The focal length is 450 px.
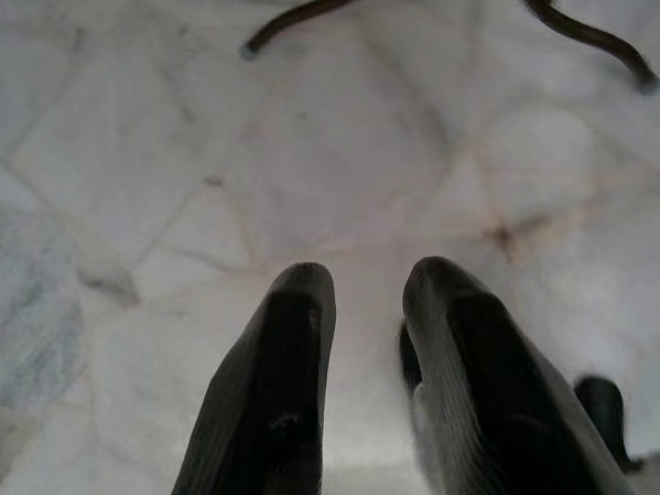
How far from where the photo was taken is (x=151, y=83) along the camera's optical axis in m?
0.83

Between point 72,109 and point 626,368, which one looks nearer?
point 626,368

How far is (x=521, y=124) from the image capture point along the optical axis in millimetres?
736

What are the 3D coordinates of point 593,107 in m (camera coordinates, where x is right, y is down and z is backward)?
(0.441, -0.235, -0.737)

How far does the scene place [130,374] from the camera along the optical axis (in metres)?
0.74

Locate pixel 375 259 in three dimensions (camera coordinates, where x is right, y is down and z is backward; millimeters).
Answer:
(72, 19, -708)

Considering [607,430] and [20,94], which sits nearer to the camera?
[607,430]

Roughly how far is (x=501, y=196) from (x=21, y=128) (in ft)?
2.90

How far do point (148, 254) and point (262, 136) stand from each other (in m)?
0.29

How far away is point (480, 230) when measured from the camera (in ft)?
2.26

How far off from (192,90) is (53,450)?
0.66 m

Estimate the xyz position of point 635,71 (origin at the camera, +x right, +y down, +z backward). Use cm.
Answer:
(48.2, -27.8, -69.2)

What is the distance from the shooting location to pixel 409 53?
0.81m

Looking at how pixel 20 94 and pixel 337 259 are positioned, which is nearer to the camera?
pixel 337 259

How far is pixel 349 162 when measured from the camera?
77.0cm

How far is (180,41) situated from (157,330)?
1.735 feet

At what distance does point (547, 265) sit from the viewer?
0.67m

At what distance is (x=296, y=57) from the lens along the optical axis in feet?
2.68

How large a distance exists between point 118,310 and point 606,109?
2.910 feet

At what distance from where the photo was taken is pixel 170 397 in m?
0.72

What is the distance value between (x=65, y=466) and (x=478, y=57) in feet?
3.23
